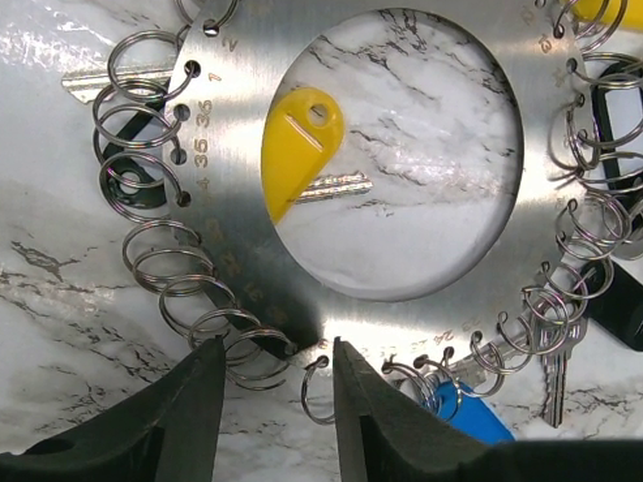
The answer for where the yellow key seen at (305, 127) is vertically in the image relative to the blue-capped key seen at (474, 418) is up.
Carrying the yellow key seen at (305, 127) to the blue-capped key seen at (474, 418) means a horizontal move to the right in the frame.
